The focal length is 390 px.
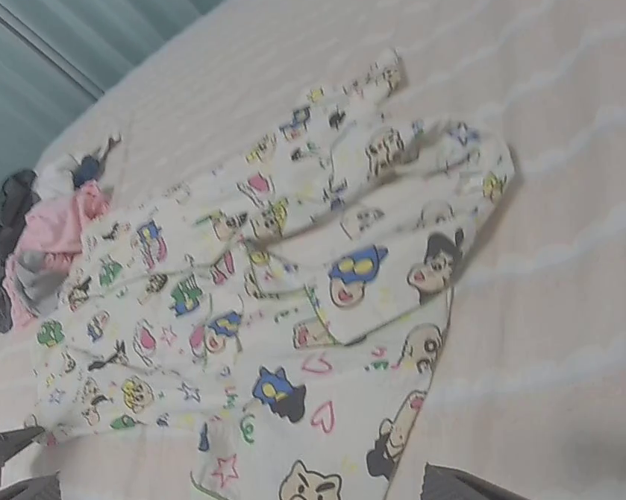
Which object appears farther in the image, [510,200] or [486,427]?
[510,200]

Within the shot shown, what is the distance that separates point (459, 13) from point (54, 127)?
6.360ft

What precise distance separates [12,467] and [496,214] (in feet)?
2.244

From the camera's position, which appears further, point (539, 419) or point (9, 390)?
point (9, 390)

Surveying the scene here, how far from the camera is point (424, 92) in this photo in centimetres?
39.7

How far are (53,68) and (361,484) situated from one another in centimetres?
194.2

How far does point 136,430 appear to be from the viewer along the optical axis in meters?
0.337

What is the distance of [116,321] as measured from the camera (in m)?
0.451

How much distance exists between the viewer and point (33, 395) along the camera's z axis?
0.477 metres

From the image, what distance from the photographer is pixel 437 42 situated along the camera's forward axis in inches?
16.52

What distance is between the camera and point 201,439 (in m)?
0.269

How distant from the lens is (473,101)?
35.4cm

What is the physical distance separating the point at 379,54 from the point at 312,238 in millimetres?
267

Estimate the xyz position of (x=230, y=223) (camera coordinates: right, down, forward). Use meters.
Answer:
(-0.090, -0.030, 0.425)

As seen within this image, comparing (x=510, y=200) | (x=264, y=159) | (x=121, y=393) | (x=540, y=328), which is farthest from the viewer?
(x=264, y=159)

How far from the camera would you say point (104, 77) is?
1519mm

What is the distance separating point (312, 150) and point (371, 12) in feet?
0.945

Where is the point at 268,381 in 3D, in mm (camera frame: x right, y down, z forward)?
(-33, 104, 294)

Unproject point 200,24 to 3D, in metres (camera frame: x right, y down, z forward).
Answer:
(-0.330, -0.729, 1.116)

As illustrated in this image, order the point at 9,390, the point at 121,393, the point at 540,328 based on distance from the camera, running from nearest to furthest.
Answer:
the point at 540,328, the point at 121,393, the point at 9,390

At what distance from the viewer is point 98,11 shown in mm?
1289

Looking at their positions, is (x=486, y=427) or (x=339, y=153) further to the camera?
(x=339, y=153)

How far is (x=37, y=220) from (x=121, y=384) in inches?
17.07
